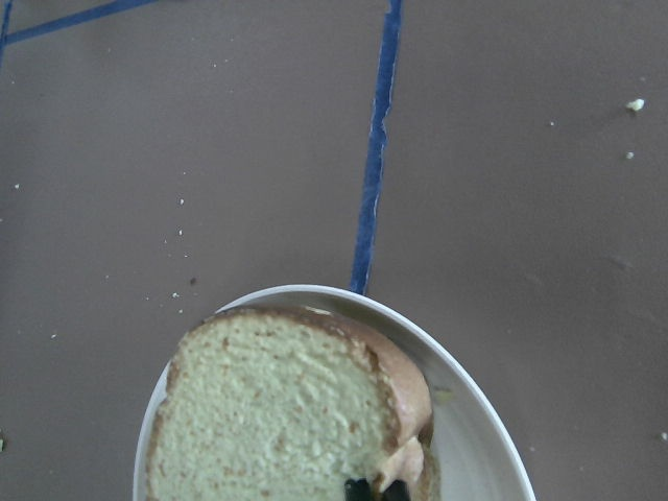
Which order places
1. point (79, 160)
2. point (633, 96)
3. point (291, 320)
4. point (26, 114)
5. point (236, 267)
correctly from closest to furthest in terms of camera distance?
point (291, 320), point (633, 96), point (236, 267), point (79, 160), point (26, 114)

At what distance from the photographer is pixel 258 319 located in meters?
0.17

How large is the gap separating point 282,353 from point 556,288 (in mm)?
112

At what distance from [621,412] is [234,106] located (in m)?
0.25

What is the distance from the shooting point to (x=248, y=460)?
16.1 centimetres

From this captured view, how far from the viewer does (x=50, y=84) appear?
0.40m

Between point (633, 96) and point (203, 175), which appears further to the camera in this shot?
point (203, 175)

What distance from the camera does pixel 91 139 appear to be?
14.18 inches

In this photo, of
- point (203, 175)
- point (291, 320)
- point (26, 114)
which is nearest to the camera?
point (291, 320)

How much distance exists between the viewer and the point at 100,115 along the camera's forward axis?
14.08 inches

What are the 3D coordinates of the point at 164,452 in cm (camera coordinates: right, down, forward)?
(-6.4, 7.6, 17.9)

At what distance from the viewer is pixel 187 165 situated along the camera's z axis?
306mm

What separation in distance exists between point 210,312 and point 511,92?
197 millimetres

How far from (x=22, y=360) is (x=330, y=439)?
0.33 meters

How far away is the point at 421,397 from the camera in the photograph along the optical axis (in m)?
0.16

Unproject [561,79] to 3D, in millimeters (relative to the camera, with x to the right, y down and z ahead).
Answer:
(94, -70, 200)

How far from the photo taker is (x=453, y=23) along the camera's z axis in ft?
0.74

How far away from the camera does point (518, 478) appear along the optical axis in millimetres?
185

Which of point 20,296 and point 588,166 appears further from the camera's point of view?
point 20,296

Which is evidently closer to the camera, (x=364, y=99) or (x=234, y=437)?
(x=234, y=437)

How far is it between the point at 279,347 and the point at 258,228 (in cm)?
12.1

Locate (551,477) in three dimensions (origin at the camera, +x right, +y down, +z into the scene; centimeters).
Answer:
(8.3, 8.8, 18.6)

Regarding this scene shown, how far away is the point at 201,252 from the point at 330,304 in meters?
0.11
